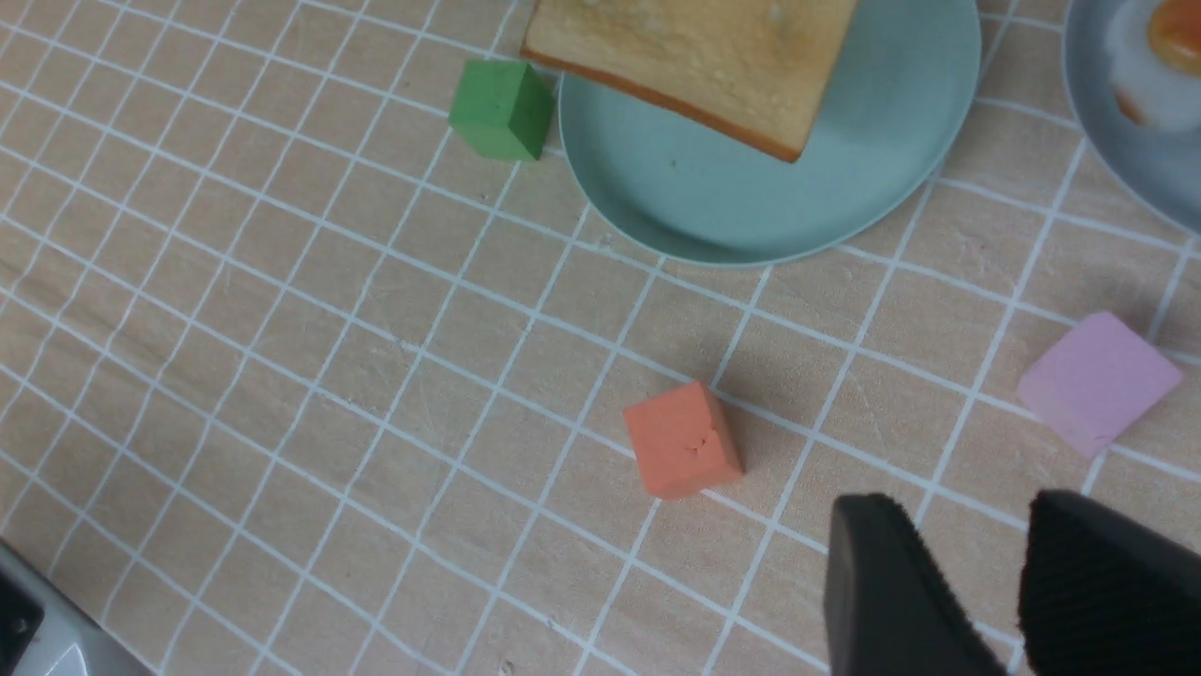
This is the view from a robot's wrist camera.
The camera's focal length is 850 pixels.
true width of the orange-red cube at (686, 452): 3.8 centimeters
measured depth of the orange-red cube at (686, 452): 32.8 centimeters
